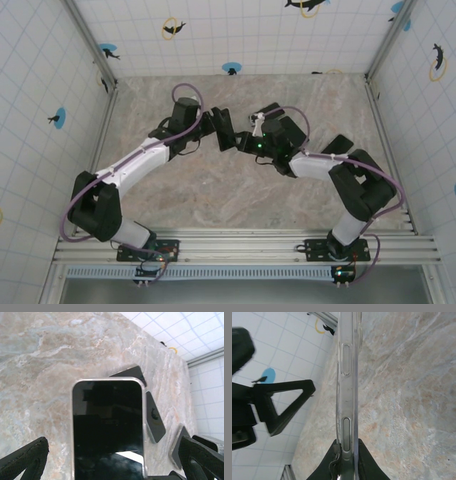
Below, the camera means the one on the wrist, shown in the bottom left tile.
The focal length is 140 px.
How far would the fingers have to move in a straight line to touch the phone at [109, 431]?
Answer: 40 millimeters
